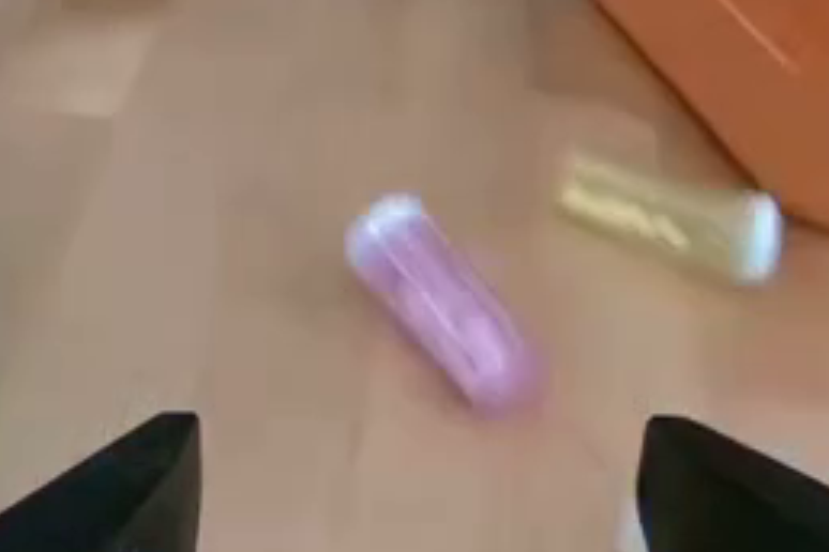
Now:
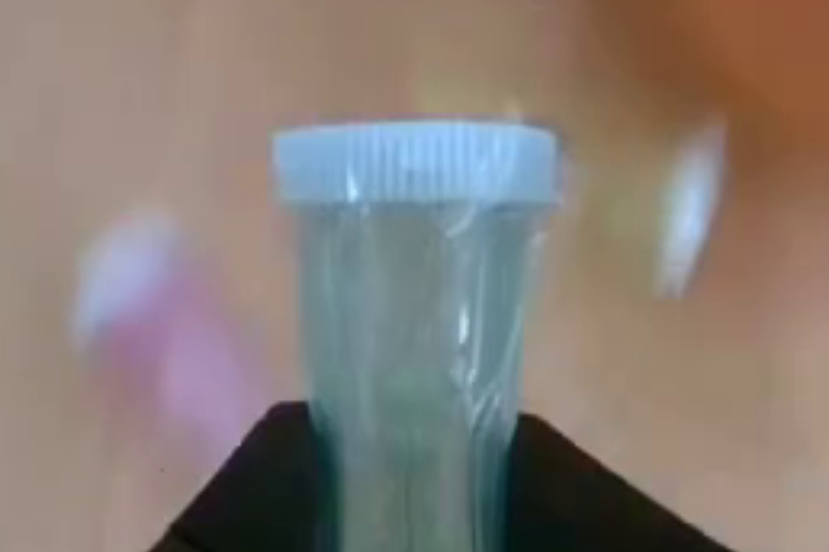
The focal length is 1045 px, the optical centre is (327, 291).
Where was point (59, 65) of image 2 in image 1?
[317, 129]
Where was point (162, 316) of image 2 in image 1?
[401, 272]
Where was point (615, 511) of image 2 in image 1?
on the gripper
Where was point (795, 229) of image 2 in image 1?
out of view
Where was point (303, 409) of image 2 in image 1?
on the gripper
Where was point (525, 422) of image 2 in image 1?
on the gripper
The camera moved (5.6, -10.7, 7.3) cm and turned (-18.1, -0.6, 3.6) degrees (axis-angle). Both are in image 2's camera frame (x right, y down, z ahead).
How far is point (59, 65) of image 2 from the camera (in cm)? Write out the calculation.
In image 1: (317, 129)
Lens distortion: small
Corrected for the turn = (317, 129) rotated by (18.1, 0.6, -3.6) degrees = (305, -238)
Disparity in y = -238 − 65 = -303 px
Pixels from centre = -238 − 291 = -529 px
Depth = (focal length × move down − pixels from centre × move ahead) / disparity = (1045 × (-10.7) − (-529) × 7.3) / (-303) = (-11181.5 − (-3861.7)) / (-303) = -7319.8 / (-303) = 24.2 cm
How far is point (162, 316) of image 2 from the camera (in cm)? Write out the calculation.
In image 1: (401, 272)
Lens distortion: small
Corrected for the turn = (401, 272) rotated by (18.1, 0.6, -3.6) degrees = (405, -77)
Disparity in y = -77 − 316 = -393 px
Pixels from centre = -77 − 291 = -368 px
Depth = (focal length × move down − pixels from centre × move ahead) / disparity = (1045 × (-10.7) − (-368) × 7.3) / (-393) = (-11181.5 − (-2686.4)) / (-393) = -8495.1 / (-393) = 21.6 cm
